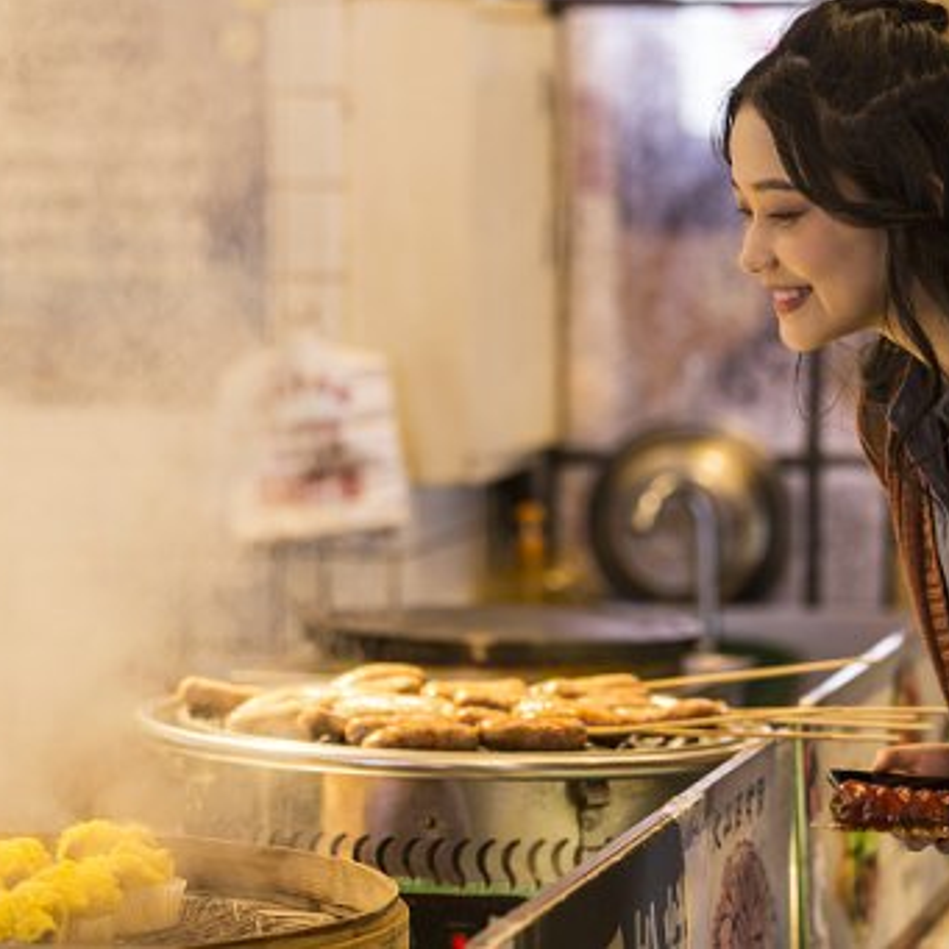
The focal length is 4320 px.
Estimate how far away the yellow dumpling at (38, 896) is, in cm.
402.2
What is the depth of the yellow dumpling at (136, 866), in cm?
417.4
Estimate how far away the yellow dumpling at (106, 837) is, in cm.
430.7
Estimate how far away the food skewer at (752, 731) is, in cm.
503.1
